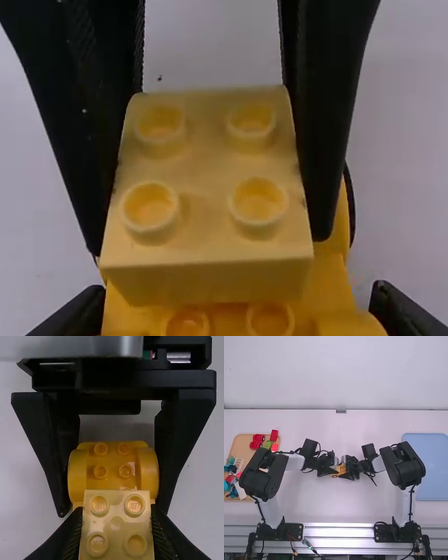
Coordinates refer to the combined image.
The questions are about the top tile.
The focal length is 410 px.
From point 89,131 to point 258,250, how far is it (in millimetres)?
34

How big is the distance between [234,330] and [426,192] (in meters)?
0.07

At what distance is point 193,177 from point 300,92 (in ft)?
0.08

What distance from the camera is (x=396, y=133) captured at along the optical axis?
0.13 m

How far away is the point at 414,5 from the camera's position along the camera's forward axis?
0.17m

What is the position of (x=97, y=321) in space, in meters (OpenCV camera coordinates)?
(-0.026, 0.032, 0.086)

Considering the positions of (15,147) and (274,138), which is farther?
(15,147)

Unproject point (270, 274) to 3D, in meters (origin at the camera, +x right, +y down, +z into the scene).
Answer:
(0.008, 0.018, 0.071)

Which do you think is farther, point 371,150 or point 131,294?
point 371,150

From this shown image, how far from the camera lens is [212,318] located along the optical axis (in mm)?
82

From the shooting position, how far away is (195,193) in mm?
75

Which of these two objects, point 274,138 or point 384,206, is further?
point 384,206

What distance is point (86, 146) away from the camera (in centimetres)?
6.7

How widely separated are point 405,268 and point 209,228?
2.46 inches

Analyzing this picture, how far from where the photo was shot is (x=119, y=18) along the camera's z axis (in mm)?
98

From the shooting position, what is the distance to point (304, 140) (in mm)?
69

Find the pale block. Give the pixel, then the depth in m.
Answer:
[209,183], 0.076 m

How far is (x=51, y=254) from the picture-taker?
118 millimetres
